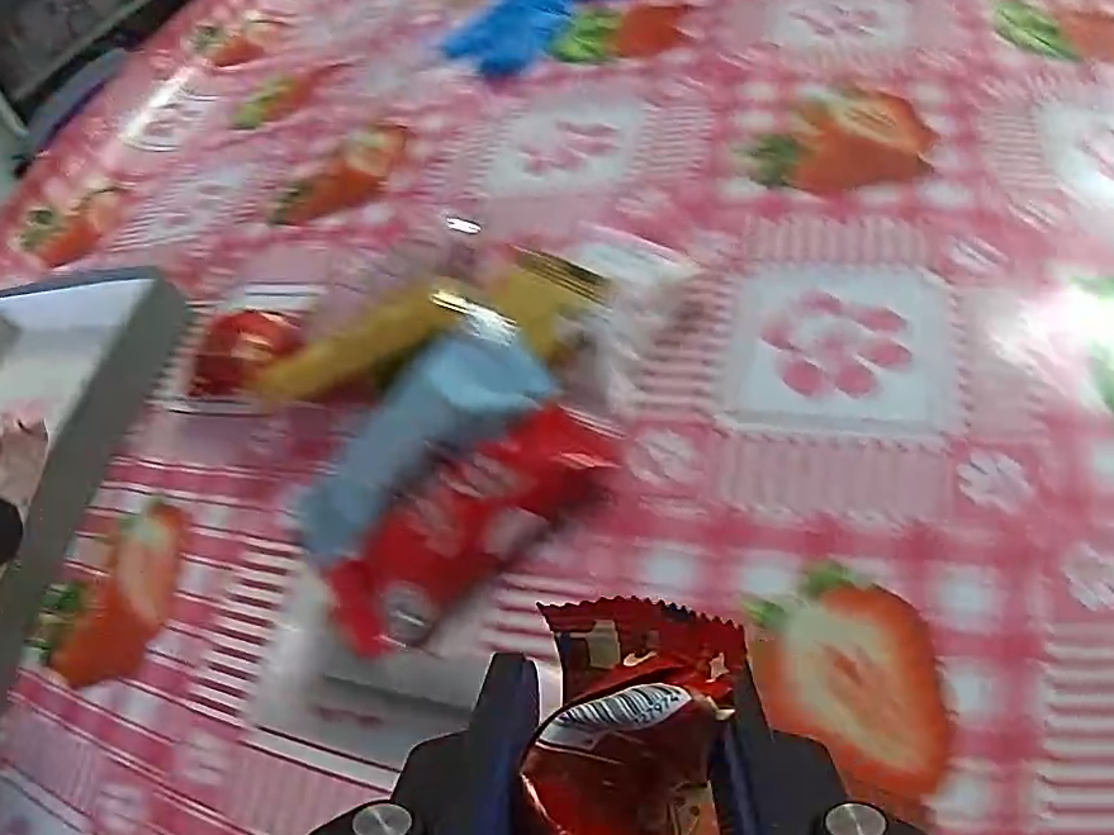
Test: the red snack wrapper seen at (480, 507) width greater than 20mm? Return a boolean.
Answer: True
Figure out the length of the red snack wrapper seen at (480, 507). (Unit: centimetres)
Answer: It's 9.2cm long.
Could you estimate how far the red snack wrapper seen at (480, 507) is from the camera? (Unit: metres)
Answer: It's roughly 0.207m from the lens.
